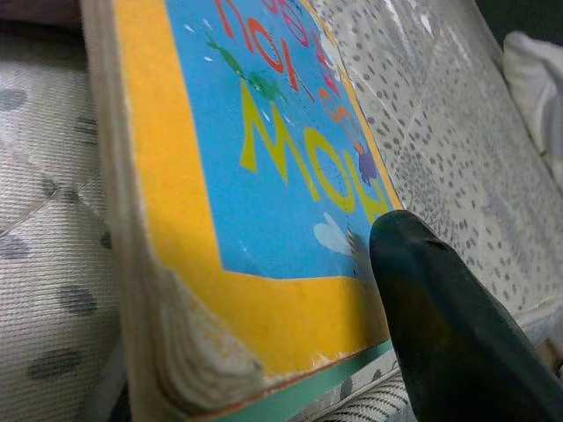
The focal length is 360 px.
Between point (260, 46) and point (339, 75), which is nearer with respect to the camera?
point (260, 46)

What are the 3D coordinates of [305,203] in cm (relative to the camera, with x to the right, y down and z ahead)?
(0.5, -0.2, 8.9)

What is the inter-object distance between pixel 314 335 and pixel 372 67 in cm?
21.3

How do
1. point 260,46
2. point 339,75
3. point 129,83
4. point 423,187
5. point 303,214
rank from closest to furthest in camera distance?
point 129,83, point 303,214, point 260,46, point 339,75, point 423,187

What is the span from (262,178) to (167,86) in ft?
0.087

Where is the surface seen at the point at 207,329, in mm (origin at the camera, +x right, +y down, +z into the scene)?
(-11, 17, 52)

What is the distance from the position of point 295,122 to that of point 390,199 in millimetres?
65

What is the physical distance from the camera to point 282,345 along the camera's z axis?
62 mm

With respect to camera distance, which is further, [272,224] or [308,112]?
[308,112]

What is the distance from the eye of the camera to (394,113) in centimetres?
23.2

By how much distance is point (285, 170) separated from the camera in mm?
89

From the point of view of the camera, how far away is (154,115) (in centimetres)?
6.2

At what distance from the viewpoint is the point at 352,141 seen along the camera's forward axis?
146 mm

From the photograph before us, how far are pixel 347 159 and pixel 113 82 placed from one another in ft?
0.288

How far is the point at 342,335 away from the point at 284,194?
0.110 feet

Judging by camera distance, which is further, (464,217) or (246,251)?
(464,217)

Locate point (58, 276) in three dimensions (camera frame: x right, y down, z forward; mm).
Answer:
(-50, 15, 79)

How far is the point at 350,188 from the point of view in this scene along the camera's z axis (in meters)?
0.120

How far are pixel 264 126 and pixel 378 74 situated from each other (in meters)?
0.178

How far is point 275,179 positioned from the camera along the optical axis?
0.083 meters

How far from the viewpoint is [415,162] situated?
0.225 m

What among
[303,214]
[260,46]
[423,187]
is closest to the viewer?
[303,214]

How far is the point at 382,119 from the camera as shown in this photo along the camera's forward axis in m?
0.219
